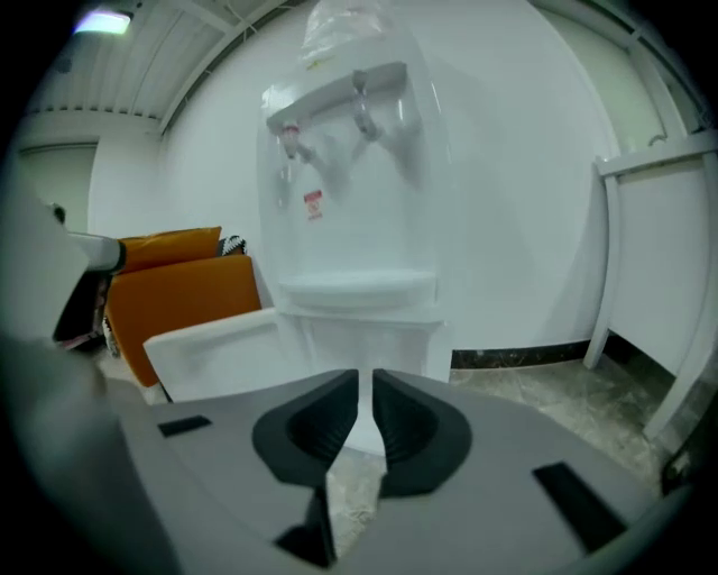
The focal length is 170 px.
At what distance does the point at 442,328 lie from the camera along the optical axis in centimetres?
22.9

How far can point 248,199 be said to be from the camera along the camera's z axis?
0.722 m

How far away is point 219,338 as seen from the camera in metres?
0.247

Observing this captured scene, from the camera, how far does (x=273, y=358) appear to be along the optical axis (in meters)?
0.311

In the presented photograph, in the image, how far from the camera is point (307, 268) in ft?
0.885

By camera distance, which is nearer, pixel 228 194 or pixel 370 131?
pixel 370 131

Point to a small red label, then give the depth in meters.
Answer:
(313,201), 0.242 meters

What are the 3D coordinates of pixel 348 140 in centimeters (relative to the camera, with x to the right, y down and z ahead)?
(-2.1, -20.6, 20.0)

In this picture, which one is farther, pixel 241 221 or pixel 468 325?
pixel 241 221

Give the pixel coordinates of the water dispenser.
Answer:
(348,224)

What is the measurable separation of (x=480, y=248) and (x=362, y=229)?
44.0cm

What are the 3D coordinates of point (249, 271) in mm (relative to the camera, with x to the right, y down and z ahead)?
(-596, -73, 794)

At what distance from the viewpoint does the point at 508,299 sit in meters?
0.462

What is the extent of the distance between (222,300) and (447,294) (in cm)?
87.8

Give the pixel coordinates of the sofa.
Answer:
[184, 293]

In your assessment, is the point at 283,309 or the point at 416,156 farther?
the point at 283,309

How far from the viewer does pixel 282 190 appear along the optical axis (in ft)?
0.818

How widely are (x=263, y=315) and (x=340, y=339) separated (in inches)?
6.07

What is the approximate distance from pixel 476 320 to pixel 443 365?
375 mm

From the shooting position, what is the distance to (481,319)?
20.07 inches
